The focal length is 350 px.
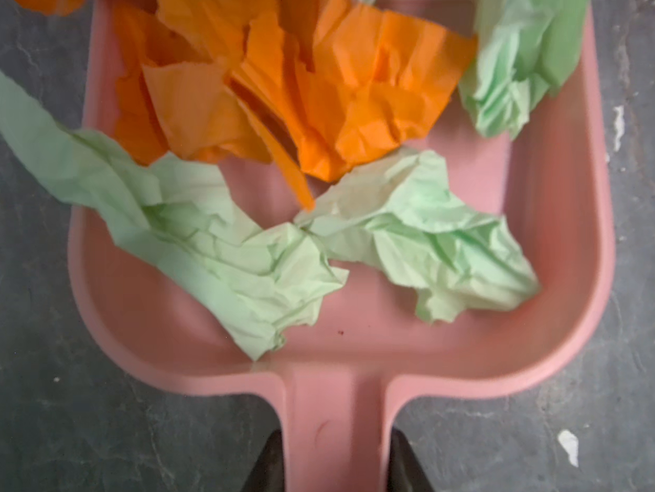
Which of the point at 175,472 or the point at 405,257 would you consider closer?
the point at 405,257

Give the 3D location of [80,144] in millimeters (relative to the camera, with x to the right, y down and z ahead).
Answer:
(-60, -23, 87)

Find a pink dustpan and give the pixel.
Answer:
(546, 251)

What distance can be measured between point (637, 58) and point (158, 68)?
0.479 ft

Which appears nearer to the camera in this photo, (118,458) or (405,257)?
(405,257)

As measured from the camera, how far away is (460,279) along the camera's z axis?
0.103 metres

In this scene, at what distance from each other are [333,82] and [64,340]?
0.402 feet

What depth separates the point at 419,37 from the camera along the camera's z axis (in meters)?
0.086

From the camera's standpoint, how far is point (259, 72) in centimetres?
9.6

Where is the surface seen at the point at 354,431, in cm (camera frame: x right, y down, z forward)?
(0.6, 3.9, 8.0)

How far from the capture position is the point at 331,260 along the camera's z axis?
0.117 meters

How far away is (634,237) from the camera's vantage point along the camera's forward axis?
0.111 m

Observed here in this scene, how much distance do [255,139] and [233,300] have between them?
41 millimetres

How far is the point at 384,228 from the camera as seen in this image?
0.097 m

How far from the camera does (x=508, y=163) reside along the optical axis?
0.115 m

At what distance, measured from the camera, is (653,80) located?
11.0 cm
